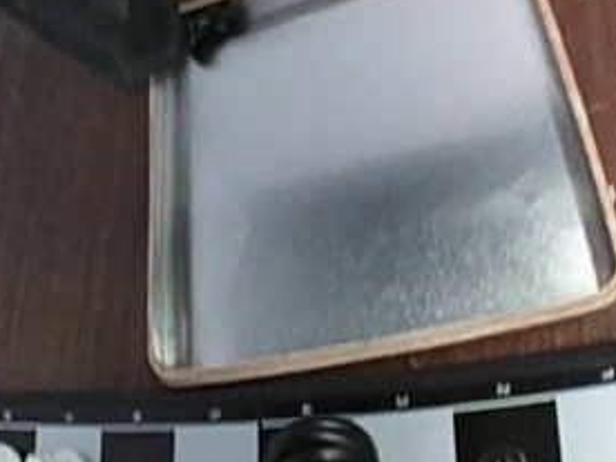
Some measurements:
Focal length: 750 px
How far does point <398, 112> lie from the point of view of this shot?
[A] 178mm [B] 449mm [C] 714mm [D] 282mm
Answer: D
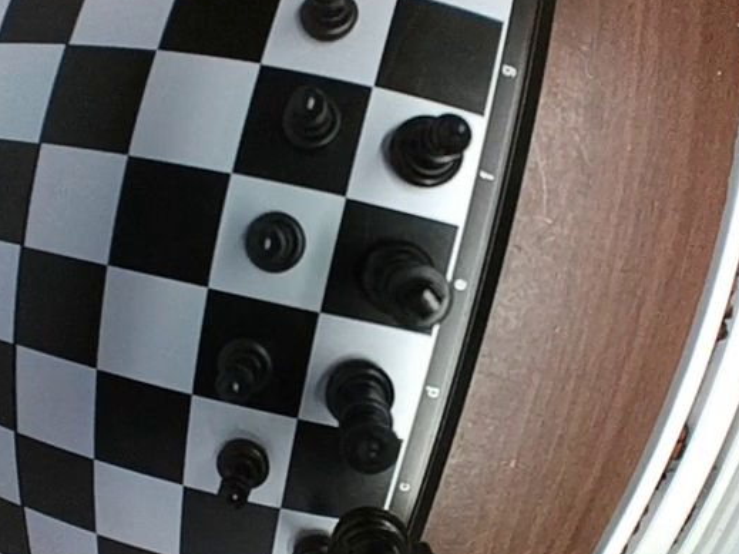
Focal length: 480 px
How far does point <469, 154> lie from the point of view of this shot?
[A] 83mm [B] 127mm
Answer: B
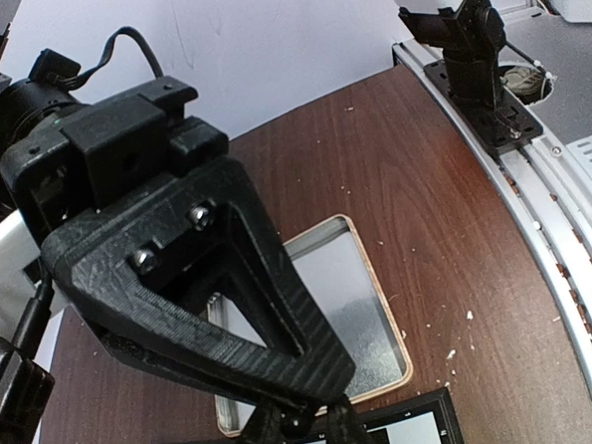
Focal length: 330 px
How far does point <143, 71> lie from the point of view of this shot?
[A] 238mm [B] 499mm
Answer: B
